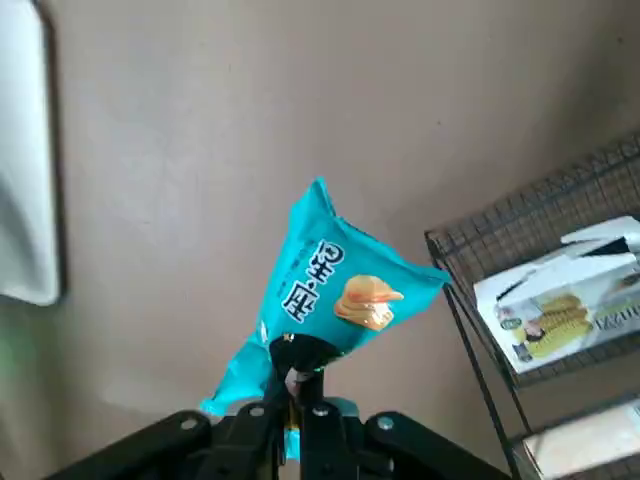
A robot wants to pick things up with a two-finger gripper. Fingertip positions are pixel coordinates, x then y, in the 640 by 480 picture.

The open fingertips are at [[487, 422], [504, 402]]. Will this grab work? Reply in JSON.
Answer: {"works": true}

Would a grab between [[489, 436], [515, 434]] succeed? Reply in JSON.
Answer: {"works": false, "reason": "misses"}

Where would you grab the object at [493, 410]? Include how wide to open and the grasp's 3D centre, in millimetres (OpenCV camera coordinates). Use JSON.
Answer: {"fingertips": [[479, 409], [504, 404]], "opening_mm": 30, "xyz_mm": [206, 201, 466]}

